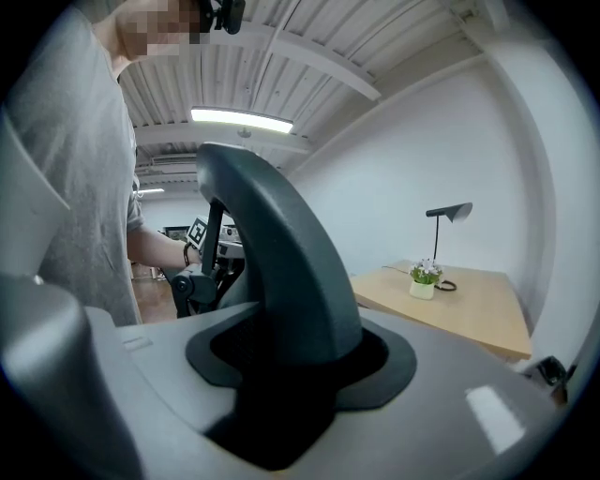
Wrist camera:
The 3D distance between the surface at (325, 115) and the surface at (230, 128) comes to 1.59m.
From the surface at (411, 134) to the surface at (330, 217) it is 1.64m.
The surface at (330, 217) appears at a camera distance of 2.39m.
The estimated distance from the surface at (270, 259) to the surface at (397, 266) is 1.36m.
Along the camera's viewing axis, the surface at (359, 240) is 1.86m out.
